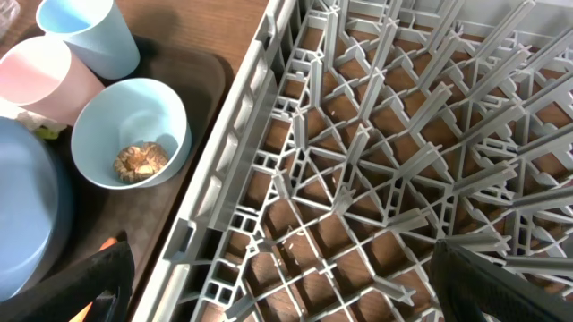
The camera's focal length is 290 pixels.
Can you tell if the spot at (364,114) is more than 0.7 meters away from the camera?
no

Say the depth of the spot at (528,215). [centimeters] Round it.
26 centimeters

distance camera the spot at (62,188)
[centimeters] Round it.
29 centimeters

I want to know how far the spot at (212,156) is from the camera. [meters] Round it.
0.22 meters

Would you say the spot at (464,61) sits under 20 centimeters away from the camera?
no

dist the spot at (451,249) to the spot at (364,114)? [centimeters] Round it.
23 centimeters

